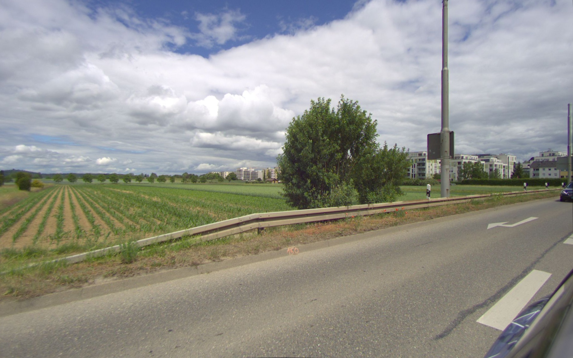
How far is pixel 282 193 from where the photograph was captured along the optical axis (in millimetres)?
8576

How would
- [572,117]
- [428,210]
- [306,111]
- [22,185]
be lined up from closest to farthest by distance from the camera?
[306,111] → [428,210] → [572,117] → [22,185]

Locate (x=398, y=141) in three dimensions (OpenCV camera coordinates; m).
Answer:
(4.00, -1.14, 10.26)

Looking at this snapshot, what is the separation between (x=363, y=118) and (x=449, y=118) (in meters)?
7.63

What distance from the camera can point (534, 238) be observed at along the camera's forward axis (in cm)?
739

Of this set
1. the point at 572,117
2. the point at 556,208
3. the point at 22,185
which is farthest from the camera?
the point at 22,185

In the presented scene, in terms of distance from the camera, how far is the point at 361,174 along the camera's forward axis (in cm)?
1052

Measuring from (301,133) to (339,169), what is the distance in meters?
1.72

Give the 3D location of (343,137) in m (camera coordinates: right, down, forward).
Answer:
(1.79, -1.07, 8.77)

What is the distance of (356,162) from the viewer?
8.94m

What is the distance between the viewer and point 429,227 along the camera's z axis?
8.85 meters

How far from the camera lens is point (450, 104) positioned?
13.7m

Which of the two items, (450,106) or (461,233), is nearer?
(461,233)

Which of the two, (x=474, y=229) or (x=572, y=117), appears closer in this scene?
(x=474, y=229)

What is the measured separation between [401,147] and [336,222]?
424 cm

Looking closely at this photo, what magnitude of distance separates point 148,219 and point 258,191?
31853 millimetres

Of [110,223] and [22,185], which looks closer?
[110,223]

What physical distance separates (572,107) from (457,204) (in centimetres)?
3573

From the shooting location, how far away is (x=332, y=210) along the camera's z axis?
7.94m

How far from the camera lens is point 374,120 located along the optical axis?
9.01 metres

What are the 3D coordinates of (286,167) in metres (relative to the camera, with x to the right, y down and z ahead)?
(0.10, -0.20, 8.16)

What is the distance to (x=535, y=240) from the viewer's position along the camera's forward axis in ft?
23.7

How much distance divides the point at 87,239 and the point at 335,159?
11.1 meters
